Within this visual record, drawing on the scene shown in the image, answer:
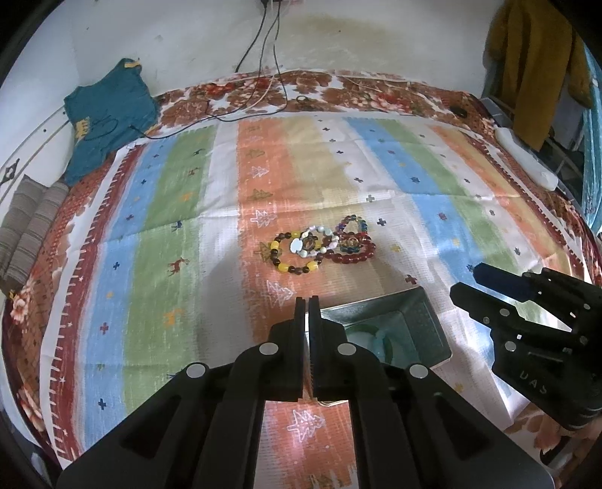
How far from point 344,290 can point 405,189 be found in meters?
0.266

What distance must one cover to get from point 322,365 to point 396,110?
930 millimetres

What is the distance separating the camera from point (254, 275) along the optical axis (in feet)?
0.983

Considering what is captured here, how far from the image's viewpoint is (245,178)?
0.426 meters

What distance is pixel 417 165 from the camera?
1.622 ft

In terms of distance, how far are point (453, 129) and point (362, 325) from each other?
888mm

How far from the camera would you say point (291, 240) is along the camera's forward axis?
34.2 centimetres

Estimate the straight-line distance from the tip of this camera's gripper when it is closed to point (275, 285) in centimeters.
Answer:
16.9

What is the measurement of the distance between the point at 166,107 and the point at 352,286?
2.938 feet

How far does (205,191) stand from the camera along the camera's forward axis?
400 mm

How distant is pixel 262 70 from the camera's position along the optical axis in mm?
754

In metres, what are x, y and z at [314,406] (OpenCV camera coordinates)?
(0.010, 0.170, 0.206)

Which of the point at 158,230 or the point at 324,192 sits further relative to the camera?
the point at 324,192

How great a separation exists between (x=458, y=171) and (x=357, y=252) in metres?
0.437

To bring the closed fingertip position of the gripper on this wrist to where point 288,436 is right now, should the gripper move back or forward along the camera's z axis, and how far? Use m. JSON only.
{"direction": "forward", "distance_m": 0.048}

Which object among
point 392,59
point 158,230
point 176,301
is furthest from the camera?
point 392,59

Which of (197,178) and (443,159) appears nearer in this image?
(197,178)

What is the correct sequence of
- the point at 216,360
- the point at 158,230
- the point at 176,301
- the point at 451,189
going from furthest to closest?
the point at 451,189
the point at 158,230
the point at 176,301
the point at 216,360

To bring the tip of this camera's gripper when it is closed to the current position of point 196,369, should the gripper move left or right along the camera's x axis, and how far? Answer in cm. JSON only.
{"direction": "left", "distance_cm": 3.2}

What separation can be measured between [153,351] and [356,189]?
1.372ft

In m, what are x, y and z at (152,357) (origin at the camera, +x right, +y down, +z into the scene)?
(-0.189, 0.136, 0.217)

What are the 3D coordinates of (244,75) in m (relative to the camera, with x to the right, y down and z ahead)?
(-0.252, -0.720, 0.741)

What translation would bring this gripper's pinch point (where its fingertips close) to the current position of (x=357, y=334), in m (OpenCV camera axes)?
(0.062, 0.068, 0.128)

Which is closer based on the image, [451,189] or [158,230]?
[158,230]

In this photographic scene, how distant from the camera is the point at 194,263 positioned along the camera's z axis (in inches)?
12.03

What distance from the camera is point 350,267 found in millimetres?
322

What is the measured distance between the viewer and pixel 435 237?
0.359 meters
